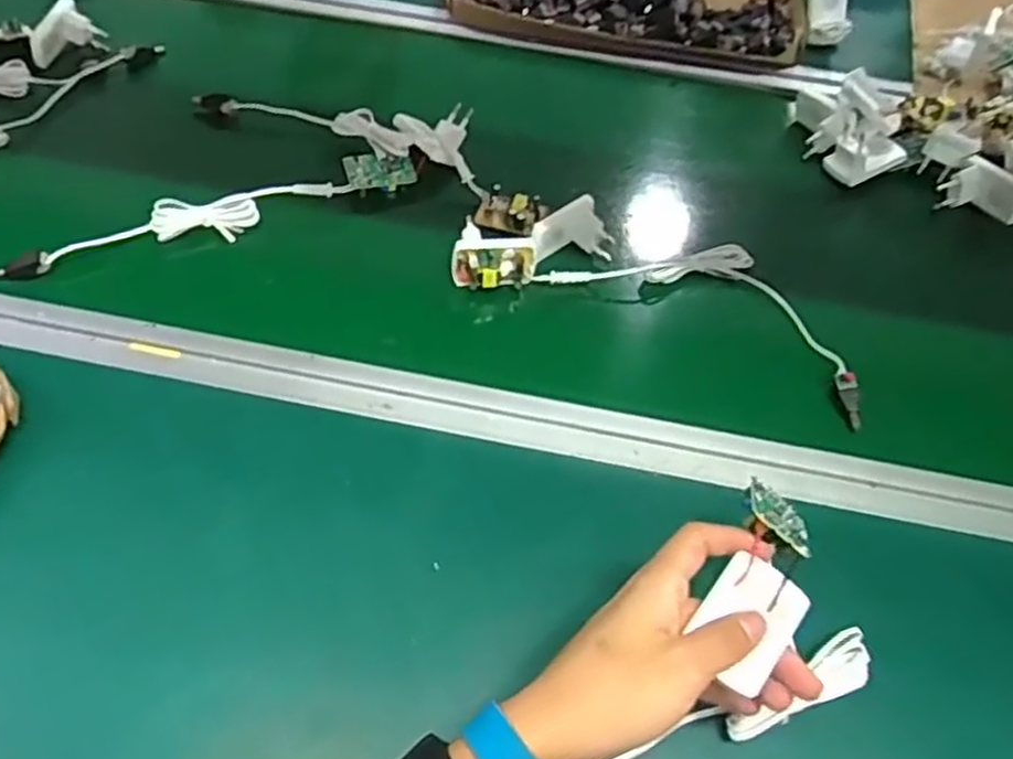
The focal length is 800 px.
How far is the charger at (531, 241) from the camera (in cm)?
59.2
